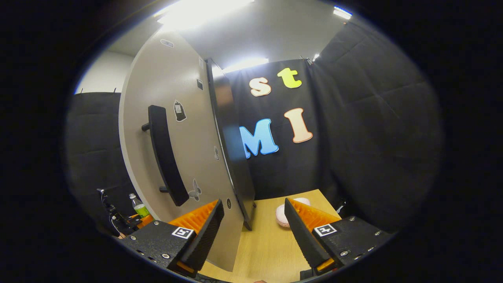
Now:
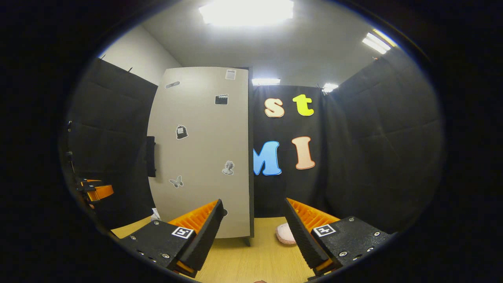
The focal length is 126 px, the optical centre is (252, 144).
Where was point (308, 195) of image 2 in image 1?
[312, 168]
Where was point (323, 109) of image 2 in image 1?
[311, 78]
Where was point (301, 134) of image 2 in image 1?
[292, 107]
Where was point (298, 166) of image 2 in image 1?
[295, 139]
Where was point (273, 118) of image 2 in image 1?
[260, 97]
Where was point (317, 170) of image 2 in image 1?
[317, 140]
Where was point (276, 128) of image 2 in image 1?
[266, 105]
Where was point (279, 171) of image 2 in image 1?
[276, 148]
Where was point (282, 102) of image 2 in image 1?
[267, 80]
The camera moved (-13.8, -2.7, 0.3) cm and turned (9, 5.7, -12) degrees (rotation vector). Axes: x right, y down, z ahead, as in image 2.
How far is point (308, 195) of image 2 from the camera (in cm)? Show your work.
Same point in image 1: (312, 168)
Lens distortion: too large to triangulate
Depth by eye ≈ 85.1 cm
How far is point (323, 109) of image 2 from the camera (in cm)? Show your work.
Same point in image 1: (311, 78)
Lens distortion: too large to triangulate
Depth by eye ≈ 106.9 cm
